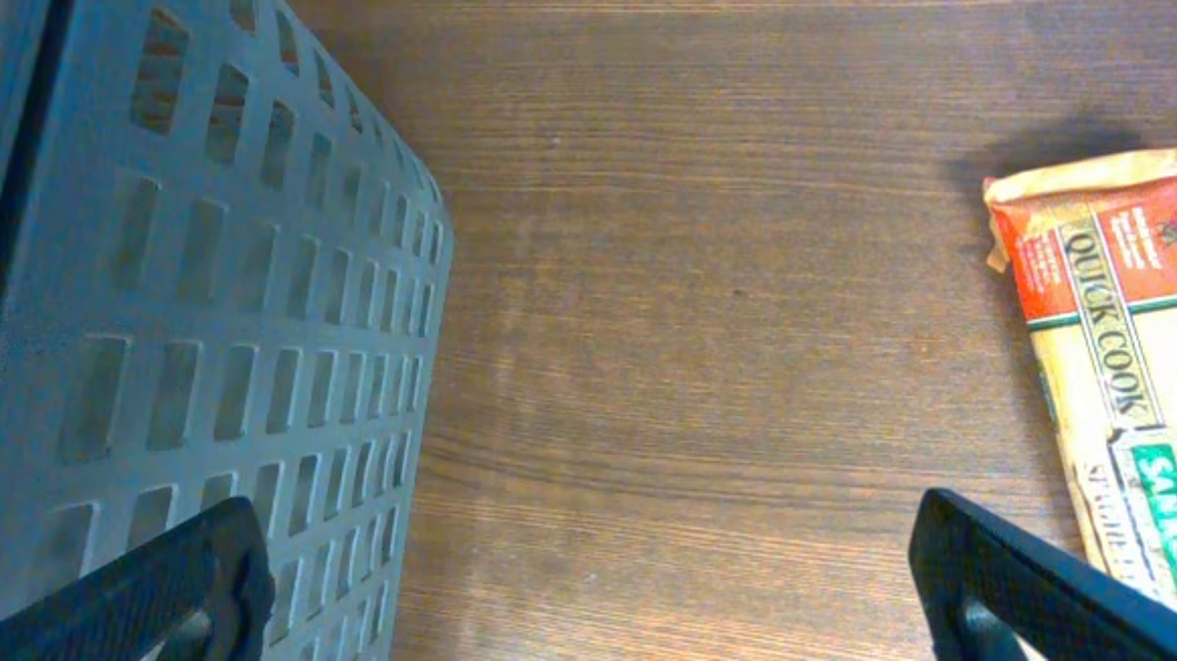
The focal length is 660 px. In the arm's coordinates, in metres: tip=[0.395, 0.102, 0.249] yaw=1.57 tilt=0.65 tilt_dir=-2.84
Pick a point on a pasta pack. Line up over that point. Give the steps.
Pasta pack: at (1109, 225)
Where the gripper would land: (695, 440)
Gap right in the picture ≈ 0.188 m
Gap up in the picture ≈ 0.099 m
Picture right, in the arm's axes = (cos(yaw), sin(yaw)) = (cos(1.57), sin(1.57)) = (0.001, 1.000)
Picture up, in the arm's axes = (-sin(yaw), cos(yaw)) = (-1.000, 0.001)
Move = gap right × picture right + gap up × picture up = 0.188 × (0.001, 1.000) + 0.099 × (-1.000, 0.001) = (-0.099, 0.188) m
Goal = tip + move = (0.395, 0.102) + (-0.099, 0.188) = (0.296, 0.290) m
Distance to move = √((-0.099)² + 0.188²) = 0.212 m
Lined up before the move (within 0.02 m)? 0.212 ≥ 0.02, so no
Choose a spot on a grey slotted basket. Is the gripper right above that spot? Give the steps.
Grey slotted basket: at (197, 350)
Where the gripper would land: (695, 440)
Gap right in the picture ≈ -0.114 m
Gap up in the picture ≈ 0.030 m
Picture right, in the arm's axes = (cos(yaw), sin(yaw)) = (cos(1.57), sin(1.57)) = (0.001, 1.000)
Picture up, in the arm's axes = (-sin(yaw), cos(yaw)) = (-1.000, 0.001)
Move = gap right × picture right + gap up × picture up = -0.114 × (0.001, 1.000) + 0.030 × (-1.000, 0.001) = (-0.030, -0.114) m
Goal = tip + move = (0.395, 0.102) + (-0.030, -0.114) = (0.365, -0.012) m
Distance to move = √((-0.030)² + (-0.114)²) = 0.118 m
Lined up (within 0.02 m)? 0.118 ≥ 0.02, so no
